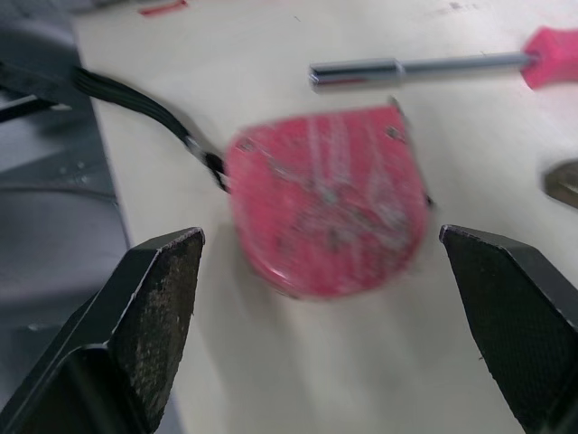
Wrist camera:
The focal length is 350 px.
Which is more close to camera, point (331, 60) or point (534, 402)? point (534, 402)
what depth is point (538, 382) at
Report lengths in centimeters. 6 centimetres
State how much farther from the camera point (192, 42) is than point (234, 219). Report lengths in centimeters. 3 centimetres
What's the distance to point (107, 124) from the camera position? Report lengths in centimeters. 13 centimetres
